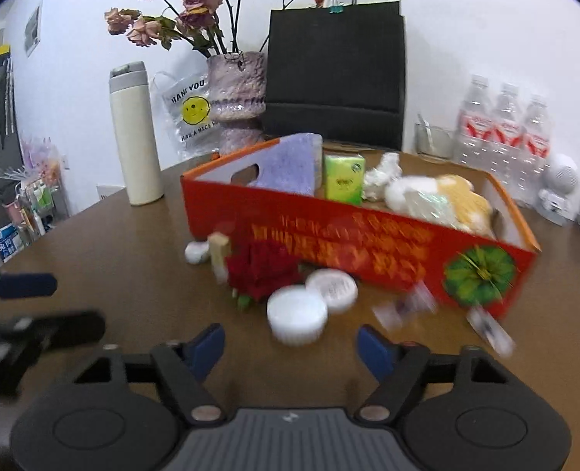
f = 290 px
Range to the red rose near <261, 269> (metres)?
0.210 m.
Range to the white jar near <296, 320> (metres)?
0.181 m.
Range to the flat white lid near <332, 290> (metres)?
0.214 m.
